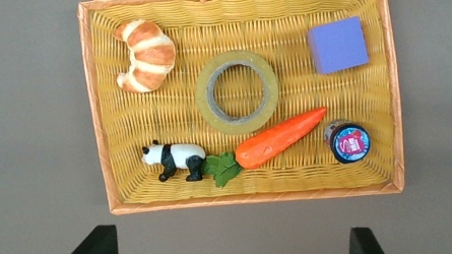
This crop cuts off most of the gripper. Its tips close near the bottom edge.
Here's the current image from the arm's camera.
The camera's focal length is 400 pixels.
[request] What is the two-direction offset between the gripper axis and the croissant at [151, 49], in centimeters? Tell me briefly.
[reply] You'd move 13.0 centimeters left and 10.0 centimeters up.
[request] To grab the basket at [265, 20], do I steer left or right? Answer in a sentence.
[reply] With respect to the fingers, the basket at [265, 20] is located on the right.
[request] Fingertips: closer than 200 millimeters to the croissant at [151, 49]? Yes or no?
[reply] No
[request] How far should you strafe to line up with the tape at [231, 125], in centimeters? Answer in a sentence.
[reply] Centering the tool tip on the tape at [231, 125] calls for a sideways translation of 2.6 centimeters left.
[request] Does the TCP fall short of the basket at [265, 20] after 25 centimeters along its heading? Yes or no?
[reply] Yes
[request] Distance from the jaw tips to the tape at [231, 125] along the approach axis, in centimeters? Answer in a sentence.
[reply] The forward offset of the tape at [231, 125] from the gripper's fingertips along the gripper's pointing direction is 36.2 centimeters.
